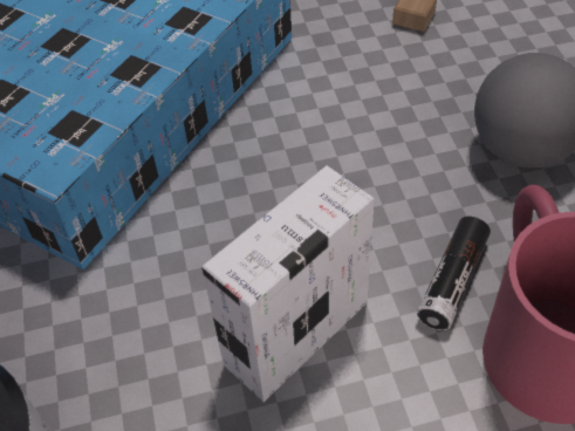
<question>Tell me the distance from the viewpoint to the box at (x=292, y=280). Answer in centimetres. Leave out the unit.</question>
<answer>32.9</answer>
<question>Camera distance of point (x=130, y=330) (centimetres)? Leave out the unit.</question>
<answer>41.1</answer>
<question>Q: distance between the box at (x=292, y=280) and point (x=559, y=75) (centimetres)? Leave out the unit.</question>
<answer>20.2</answer>
